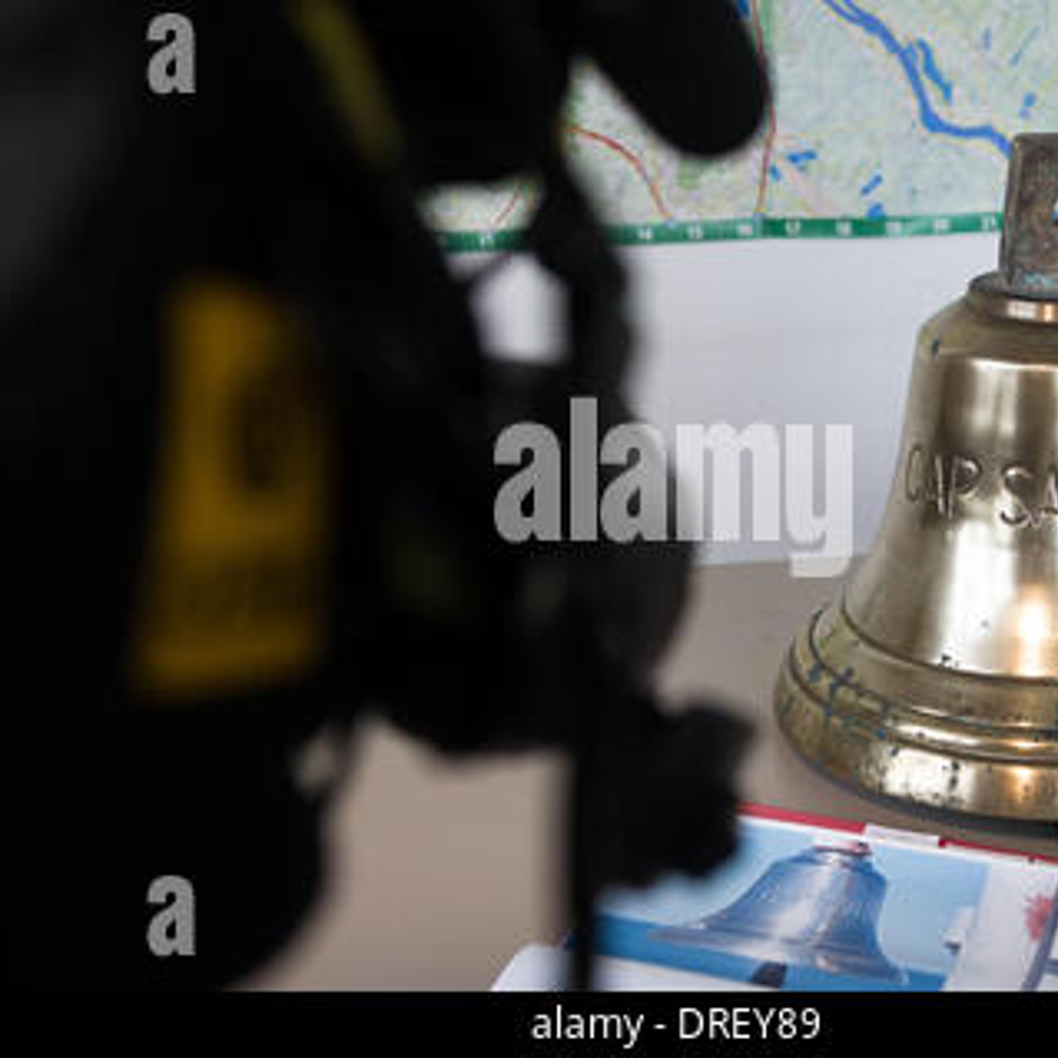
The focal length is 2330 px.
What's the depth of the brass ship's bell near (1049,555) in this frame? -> ~4.3 ft.
